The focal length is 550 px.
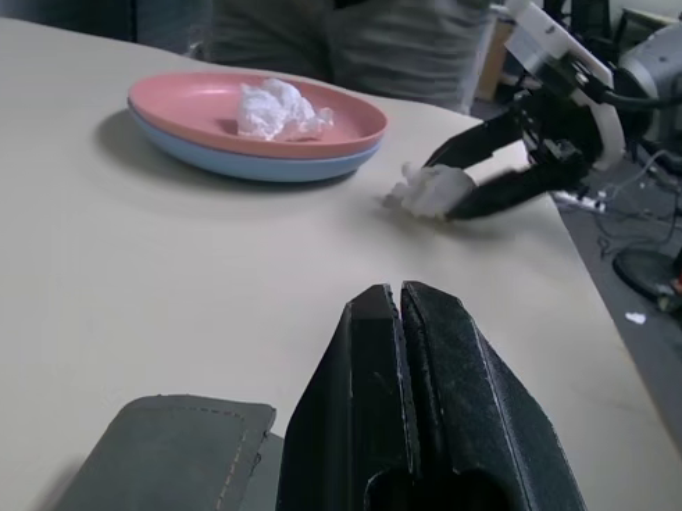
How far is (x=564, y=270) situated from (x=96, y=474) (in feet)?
0.979

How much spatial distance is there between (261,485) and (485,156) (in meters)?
0.300

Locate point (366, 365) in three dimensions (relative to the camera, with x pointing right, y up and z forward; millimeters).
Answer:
(3, -14, 68)

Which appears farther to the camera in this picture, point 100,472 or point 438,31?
point 438,31

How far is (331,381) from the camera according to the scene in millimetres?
68

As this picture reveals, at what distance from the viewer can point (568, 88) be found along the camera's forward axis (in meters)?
0.320

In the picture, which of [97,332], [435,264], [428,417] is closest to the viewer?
[428,417]

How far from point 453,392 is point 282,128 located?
370 millimetres

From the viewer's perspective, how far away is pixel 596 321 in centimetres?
30.8

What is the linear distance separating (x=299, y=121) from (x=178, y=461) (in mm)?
320

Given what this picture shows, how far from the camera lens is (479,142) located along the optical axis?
38.2 cm

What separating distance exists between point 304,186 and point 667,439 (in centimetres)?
25.9

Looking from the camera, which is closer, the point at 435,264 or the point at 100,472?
the point at 100,472

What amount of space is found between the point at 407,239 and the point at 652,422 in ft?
0.548

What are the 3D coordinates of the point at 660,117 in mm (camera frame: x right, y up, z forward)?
(216, 94, 362)

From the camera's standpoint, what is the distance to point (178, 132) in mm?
350

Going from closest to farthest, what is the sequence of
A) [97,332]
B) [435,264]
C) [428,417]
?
[428,417]
[97,332]
[435,264]

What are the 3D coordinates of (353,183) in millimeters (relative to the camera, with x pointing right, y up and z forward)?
(10, 53, 403)

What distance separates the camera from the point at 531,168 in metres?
0.349

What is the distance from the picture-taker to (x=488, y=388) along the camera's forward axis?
0.219 feet

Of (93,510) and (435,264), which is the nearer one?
(93,510)

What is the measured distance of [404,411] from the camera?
63mm

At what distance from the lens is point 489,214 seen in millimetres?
363
